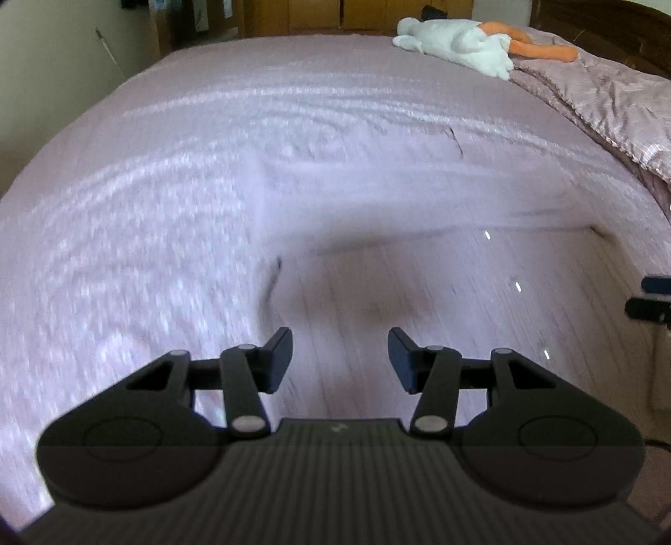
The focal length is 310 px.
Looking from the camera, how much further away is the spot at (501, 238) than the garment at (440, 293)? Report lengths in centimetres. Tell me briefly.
Approximately 5 cm.
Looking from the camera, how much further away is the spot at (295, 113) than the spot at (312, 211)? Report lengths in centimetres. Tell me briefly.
Approximately 17 cm.
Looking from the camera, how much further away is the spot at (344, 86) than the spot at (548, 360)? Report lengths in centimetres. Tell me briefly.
Approximately 38 cm.
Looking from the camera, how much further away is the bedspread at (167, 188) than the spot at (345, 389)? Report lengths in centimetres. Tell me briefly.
Approximately 14 cm.
